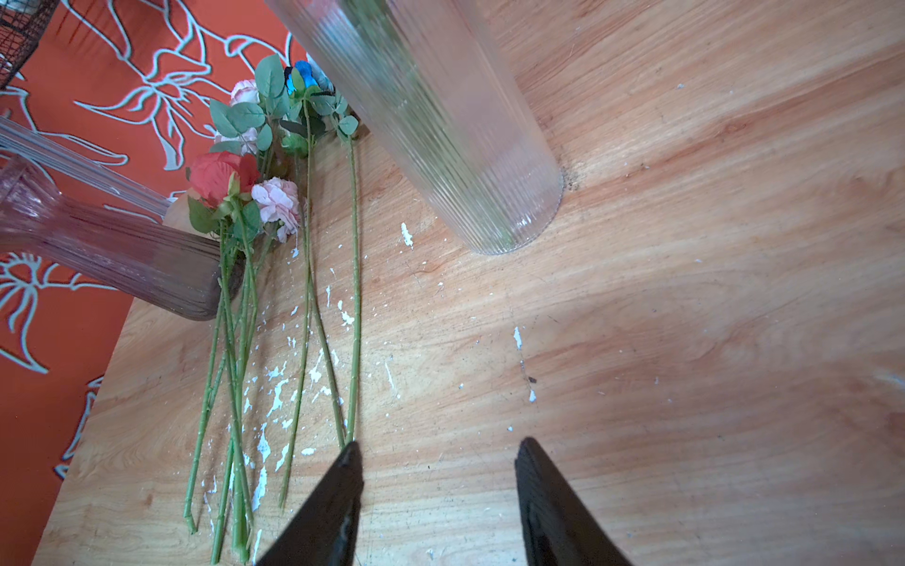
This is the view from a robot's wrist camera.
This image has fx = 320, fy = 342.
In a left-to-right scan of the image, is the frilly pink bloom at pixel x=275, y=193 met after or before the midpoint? before
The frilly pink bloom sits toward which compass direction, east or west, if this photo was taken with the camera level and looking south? east
